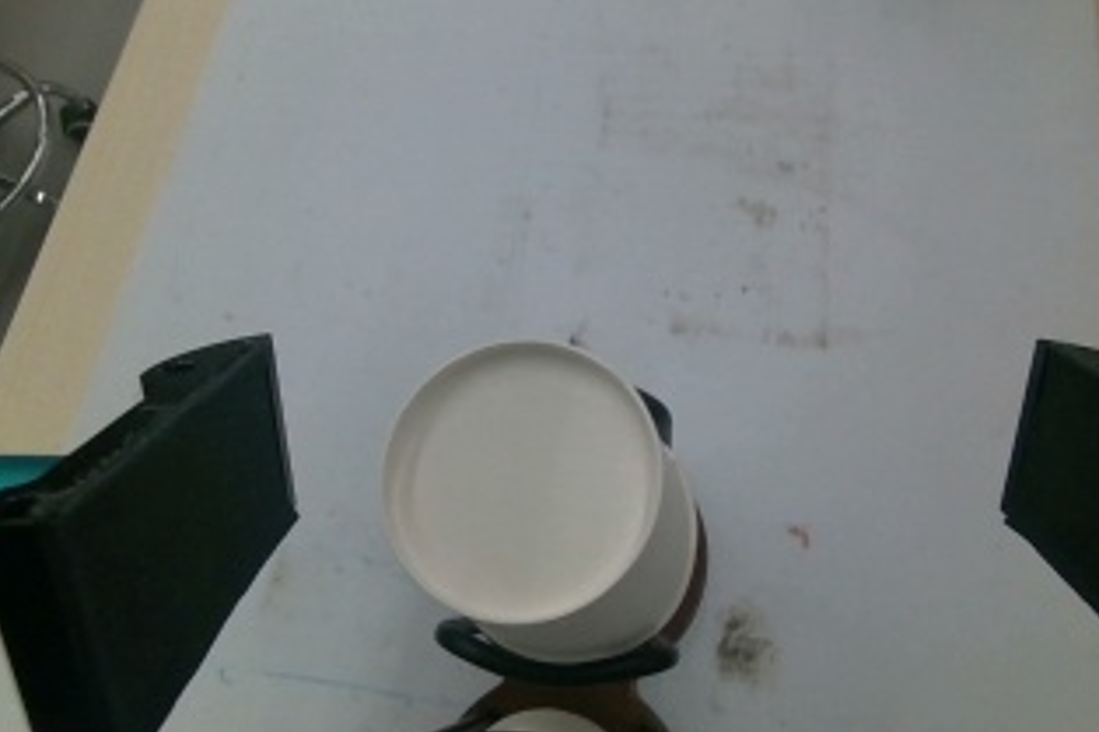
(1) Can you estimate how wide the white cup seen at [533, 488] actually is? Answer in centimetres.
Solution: 5.4 centimetres.
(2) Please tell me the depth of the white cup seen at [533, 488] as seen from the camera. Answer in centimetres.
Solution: 14.9 centimetres.
